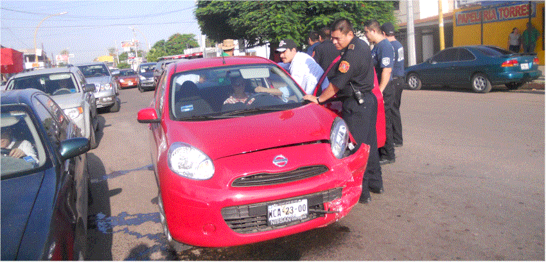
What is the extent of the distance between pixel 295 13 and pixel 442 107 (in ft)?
33.9

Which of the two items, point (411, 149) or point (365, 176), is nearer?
point (365, 176)

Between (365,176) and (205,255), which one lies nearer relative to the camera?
(205,255)

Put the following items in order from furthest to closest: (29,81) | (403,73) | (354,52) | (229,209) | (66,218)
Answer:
1. (29,81)
2. (403,73)
3. (354,52)
4. (229,209)
5. (66,218)

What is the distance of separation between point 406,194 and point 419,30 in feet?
81.9

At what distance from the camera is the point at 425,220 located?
12.5 ft

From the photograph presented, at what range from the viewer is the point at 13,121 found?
10.8 feet

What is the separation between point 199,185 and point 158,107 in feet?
5.84

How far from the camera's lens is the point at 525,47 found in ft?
58.9

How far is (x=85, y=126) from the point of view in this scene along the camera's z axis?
25.3 feet

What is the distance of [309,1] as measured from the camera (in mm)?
18469

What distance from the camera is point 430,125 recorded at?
26.4ft

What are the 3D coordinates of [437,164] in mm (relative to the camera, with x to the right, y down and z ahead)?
(2062, 424, 5520)

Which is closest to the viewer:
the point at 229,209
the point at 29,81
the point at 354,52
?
the point at 229,209

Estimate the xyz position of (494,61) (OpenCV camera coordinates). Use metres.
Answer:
(5.71, -1.78, 11.34)

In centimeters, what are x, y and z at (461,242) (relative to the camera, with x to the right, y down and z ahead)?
(144, 85, 336)

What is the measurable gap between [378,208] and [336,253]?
3.42 feet

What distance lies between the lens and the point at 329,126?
11.8 feet

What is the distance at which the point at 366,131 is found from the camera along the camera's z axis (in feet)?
13.7

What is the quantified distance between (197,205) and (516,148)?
489 centimetres

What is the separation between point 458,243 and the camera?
335cm

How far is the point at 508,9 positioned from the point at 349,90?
1892cm
